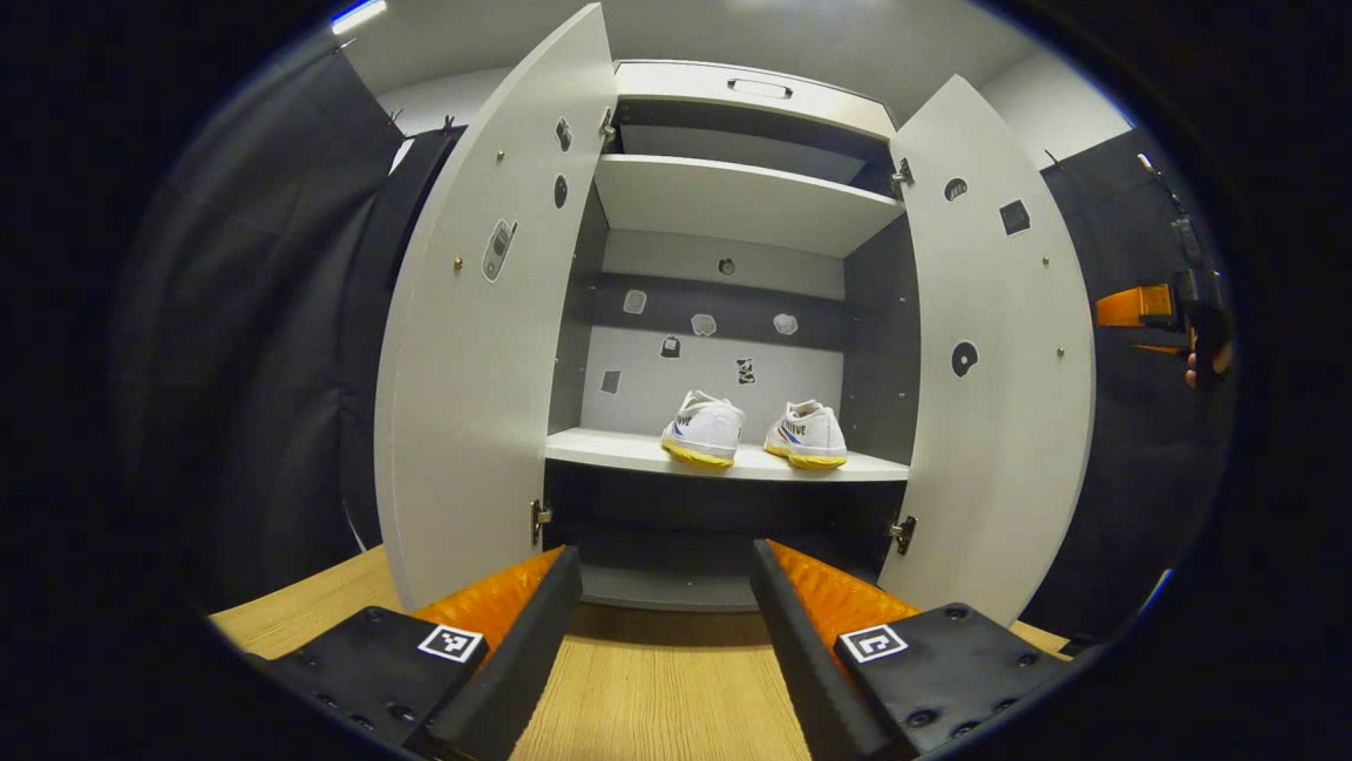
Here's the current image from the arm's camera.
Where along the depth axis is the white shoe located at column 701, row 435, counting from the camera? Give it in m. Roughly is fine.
It's roughly 0.38 meters from the lens.
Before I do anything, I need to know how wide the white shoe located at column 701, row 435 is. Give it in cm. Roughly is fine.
About 7 centimeters.
